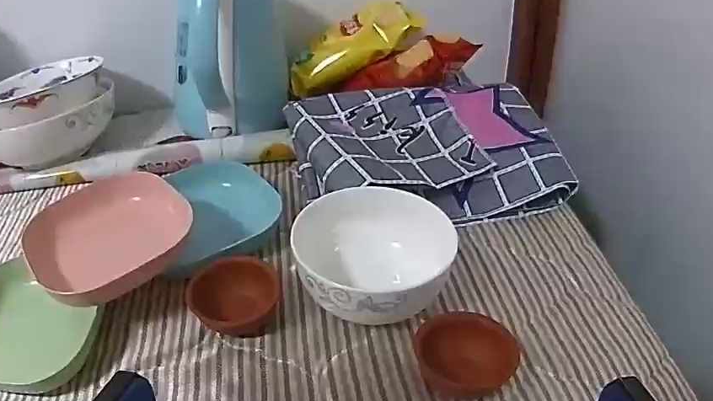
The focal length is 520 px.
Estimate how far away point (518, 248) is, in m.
0.467
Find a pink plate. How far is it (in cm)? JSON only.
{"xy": [106, 237], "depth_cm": 40.6}
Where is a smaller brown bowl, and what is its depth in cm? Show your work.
Pixel: (467, 352)
Edges: (415, 355), (521, 355)
Size in pixels = 521 - 415 = 106 px
True size ≈ 7.2 cm
Distance from the camera = focal length * true size / size in pixels = 520 * 7.2 / 106 = 35.3 cm
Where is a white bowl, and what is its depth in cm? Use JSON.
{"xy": [373, 253], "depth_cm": 41.9}
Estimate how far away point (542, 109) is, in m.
0.780
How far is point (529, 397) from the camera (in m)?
0.336
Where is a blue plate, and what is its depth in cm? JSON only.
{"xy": [238, 207], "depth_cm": 48.4}
